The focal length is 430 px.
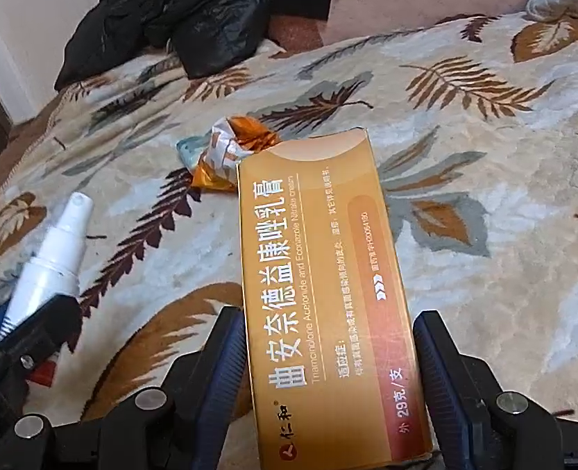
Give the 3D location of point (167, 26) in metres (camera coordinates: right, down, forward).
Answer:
(-0.208, -0.339, 0.624)

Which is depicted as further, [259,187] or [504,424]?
[259,187]

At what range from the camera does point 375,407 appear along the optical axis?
102 millimetres

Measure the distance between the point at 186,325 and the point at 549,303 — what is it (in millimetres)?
221

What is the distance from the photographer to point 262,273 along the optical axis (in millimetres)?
122

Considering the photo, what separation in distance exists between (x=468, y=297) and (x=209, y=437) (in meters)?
0.181

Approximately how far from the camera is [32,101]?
1.106m

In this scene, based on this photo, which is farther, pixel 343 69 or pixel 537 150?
pixel 343 69

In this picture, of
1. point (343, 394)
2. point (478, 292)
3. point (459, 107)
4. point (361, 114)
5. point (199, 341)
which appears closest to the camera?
point (343, 394)

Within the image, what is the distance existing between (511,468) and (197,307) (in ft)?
0.805

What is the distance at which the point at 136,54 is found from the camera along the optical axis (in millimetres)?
691

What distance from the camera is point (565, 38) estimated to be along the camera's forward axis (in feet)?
1.344

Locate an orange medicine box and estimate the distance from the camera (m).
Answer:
[329, 305], 0.114 m

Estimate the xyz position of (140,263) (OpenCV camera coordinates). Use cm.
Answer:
(-12.3, 2.4, 33.8)

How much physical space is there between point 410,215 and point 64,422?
27.4 centimetres

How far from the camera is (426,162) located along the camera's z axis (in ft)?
1.043

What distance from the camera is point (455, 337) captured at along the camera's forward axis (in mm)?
204

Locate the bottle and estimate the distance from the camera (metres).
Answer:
(51, 264), 0.168 metres

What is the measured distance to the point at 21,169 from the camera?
0.603m
